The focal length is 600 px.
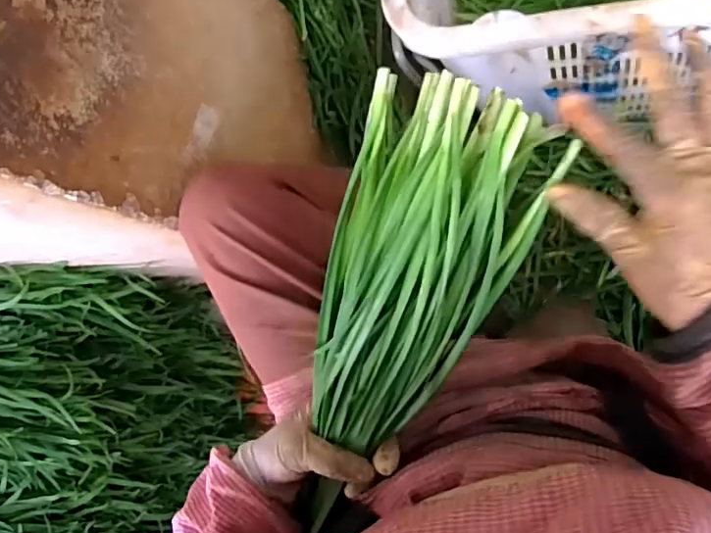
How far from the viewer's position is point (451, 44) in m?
0.486

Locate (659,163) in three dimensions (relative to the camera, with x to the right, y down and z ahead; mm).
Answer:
(141, -46, 251)

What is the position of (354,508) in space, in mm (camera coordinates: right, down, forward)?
(-8, 164, 385)

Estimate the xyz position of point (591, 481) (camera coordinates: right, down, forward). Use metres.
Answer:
(0.107, 0.108, 0.263)

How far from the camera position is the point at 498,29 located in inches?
18.27

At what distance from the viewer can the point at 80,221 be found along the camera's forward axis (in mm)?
477

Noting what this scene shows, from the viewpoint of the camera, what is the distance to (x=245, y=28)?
699 millimetres

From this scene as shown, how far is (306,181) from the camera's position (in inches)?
21.13

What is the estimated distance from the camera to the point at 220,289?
0.490 metres

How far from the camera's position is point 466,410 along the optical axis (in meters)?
0.426

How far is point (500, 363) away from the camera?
44.0 centimetres

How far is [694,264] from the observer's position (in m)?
0.251
